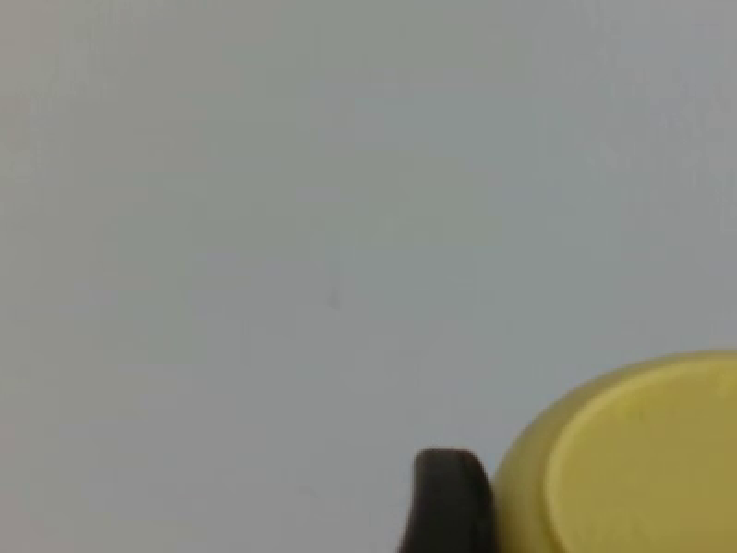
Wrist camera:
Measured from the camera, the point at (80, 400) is 61.9 cm away.
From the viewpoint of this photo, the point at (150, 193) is 60.5 cm away.
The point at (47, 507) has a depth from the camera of 62.8 cm.
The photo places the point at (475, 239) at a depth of 63.3 cm.
